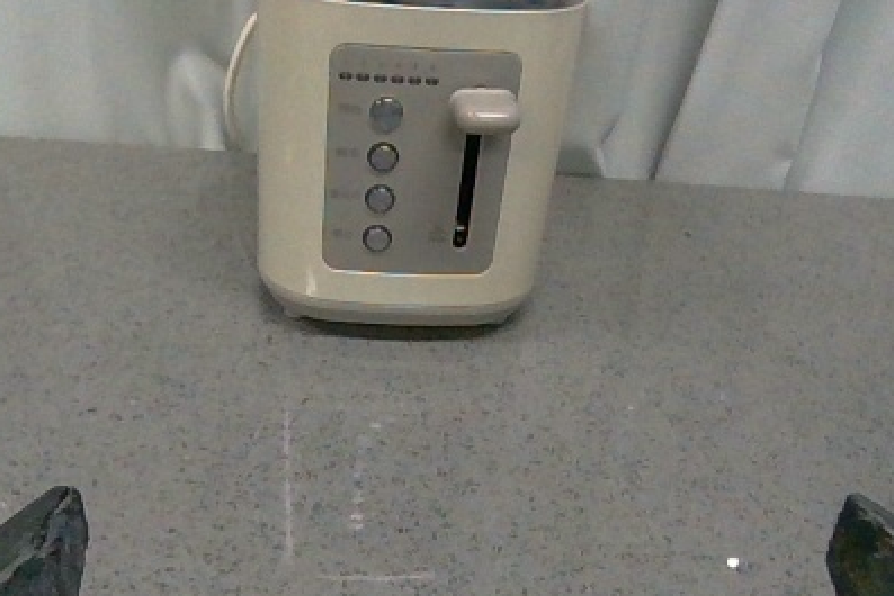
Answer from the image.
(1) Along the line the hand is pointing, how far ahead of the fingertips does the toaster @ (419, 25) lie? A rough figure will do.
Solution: 33 centimeters
